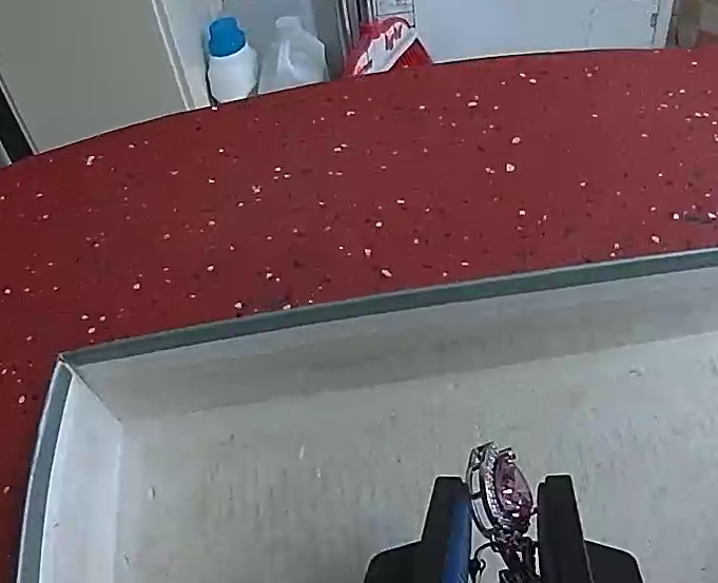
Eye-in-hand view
The point at x=350, y=440 sits 6.8 inches from the camera.
Comparing how far the point at x=24, y=259 and the point at x=94, y=95 are from the camera, the nearer is the point at x=24, y=259.
In the real scene, the point at x=414, y=190 and the point at x=350, y=440 are separated by 4.0 inches, point to point.
Seen from the camera, the point at x=8, y=53 lies at a depth of 29.6 inches.
